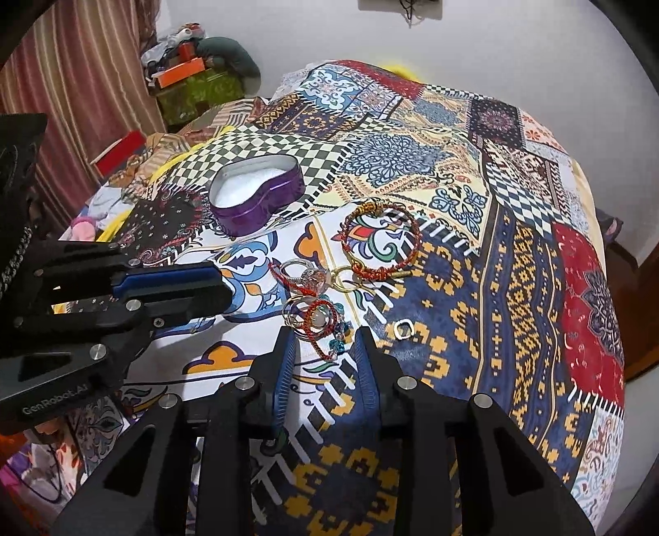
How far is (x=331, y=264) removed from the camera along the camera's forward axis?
0.155 meters

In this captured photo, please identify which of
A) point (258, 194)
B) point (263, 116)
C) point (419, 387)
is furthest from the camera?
point (263, 116)

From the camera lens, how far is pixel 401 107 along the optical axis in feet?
1.552

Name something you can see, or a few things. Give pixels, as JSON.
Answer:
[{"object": "lone ring", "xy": [403, 328]}, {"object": "large red beaded bracelet", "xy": [380, 245]}]

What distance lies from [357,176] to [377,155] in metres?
0.042

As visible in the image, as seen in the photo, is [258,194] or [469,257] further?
[258,194]

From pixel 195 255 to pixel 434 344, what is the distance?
20.0 centimetres

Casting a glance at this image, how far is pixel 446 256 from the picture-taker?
0.526 feet

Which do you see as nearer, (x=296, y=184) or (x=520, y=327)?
(x=520, y=327)

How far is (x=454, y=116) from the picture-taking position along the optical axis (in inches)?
18.83

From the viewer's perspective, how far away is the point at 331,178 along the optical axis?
0.263 metres

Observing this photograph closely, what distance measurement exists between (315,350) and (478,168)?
0.962 feet

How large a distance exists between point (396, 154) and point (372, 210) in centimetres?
14.2

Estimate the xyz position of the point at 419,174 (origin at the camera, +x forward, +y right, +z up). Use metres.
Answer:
(0.221, 0.096, 0.095)

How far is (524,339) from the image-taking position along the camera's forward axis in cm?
11.5

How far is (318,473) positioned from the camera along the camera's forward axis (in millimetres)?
73

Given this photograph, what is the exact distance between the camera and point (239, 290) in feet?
0.477

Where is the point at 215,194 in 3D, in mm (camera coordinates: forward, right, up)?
(239, -109, 81)
